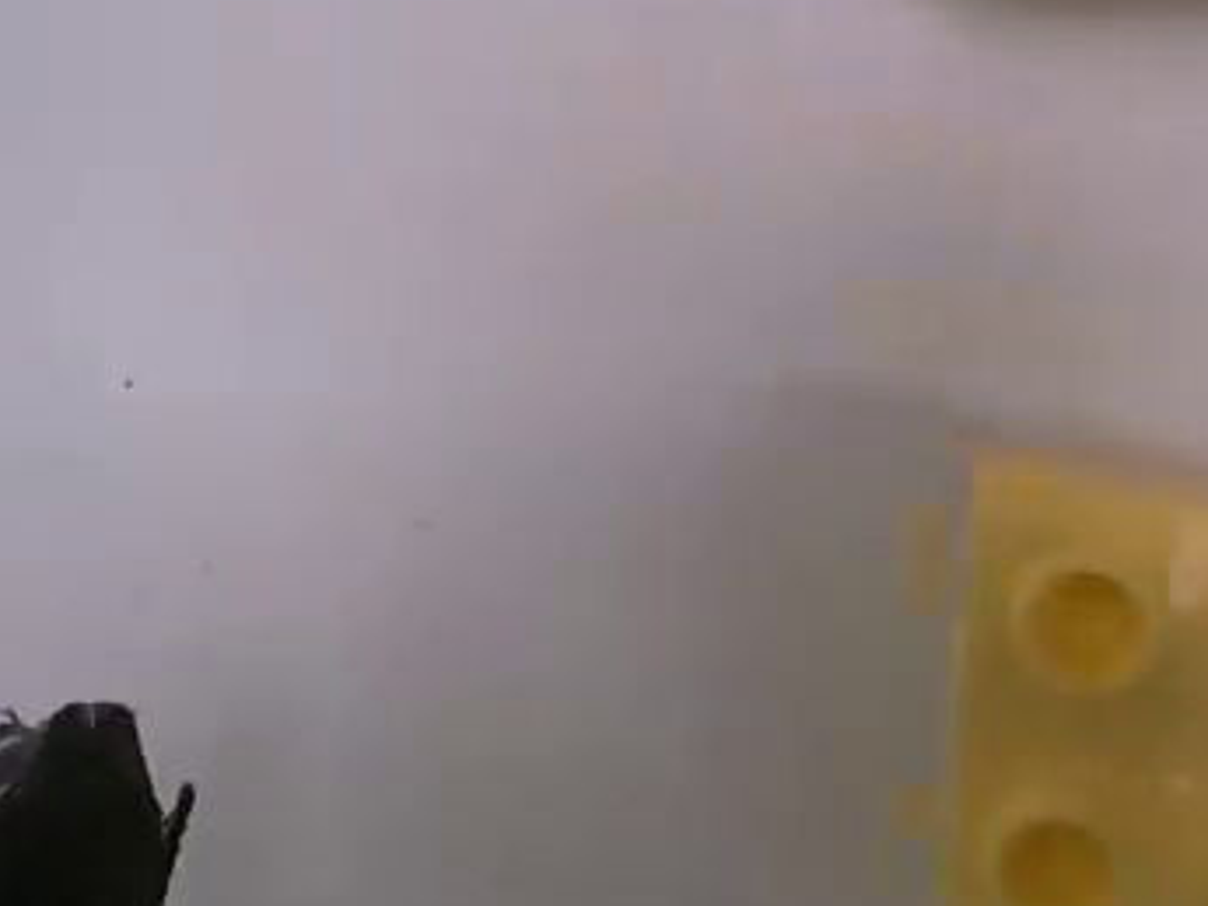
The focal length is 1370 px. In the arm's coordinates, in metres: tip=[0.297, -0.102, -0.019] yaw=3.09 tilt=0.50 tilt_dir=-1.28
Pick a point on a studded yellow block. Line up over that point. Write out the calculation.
Studded yellow block: at (1188, 785)
Going straight down, the gripper lands at: (853, 715)
Offset right in the image ~ 0.025 m
Offset up in the image ~ 0.002 m
Image right, in the arm's axes = (cos(yaw), sin(yaw)) = (cos(3.09), sin(3.09)) = (-0.999, 0.052)
Image up, in the arm's axes = (-sin(yaw), cos(yaw)) = (-0.052, -0.999)
Move = offset right * image right + offset up * image up = 0.025 * (-0.999, 0.052) + 0.002 * (-0.052, -0.999) = (-0.025, -0.001) m
Target = tip + move = (0.297, -0.102) + (-0.025, -0.001) = (0.272, -0.103) m
Distance to move = sqrt((-0.025)**2 + (-0.001)**2) = 0.025 m
Lined up before moving (within 0.02 m)? 0.025 >= 0.02, so no
